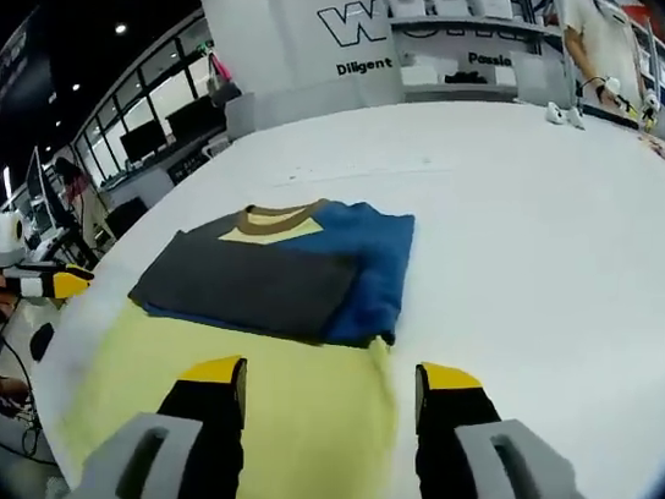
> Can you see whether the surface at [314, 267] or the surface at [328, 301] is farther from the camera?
surface at [314, 267]
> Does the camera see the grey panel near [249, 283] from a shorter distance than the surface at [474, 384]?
no
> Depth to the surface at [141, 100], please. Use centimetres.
284.4
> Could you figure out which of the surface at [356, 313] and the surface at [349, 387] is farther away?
surface at [356, 313]
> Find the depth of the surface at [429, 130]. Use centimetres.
50.2
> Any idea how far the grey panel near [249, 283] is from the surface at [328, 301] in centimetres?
8.8
